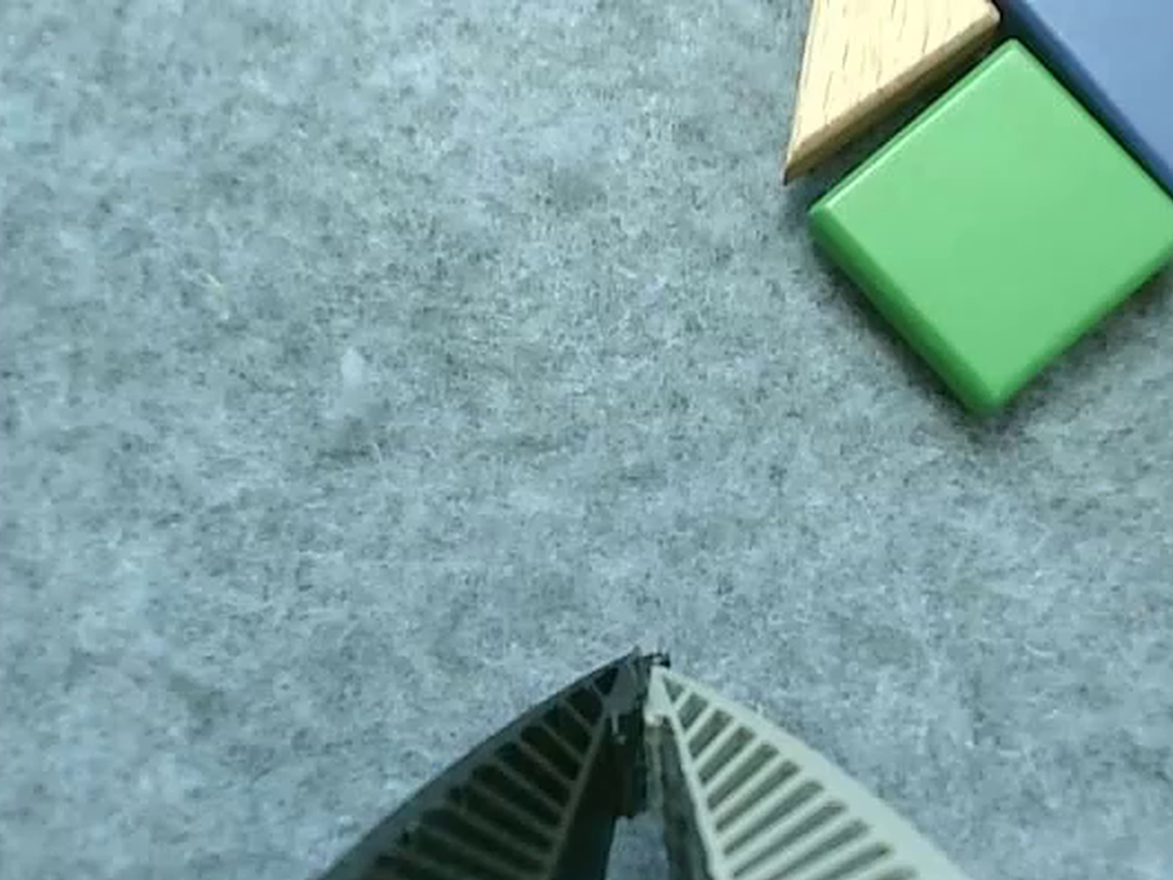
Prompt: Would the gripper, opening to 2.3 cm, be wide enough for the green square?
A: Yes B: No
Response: B: No

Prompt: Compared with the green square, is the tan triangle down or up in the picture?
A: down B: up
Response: B: up

